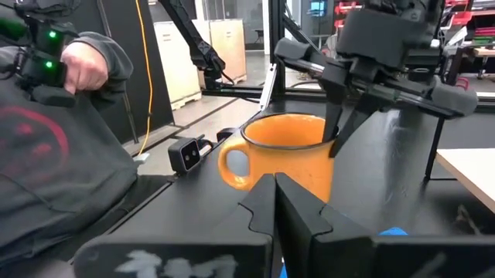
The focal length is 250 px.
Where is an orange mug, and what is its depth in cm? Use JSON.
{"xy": [282, 147], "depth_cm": 25.1}
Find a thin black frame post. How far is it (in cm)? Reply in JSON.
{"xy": [279, 92], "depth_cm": 74.1}
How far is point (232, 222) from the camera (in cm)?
6.4
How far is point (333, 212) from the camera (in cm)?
6.9
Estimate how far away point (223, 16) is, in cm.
445.5
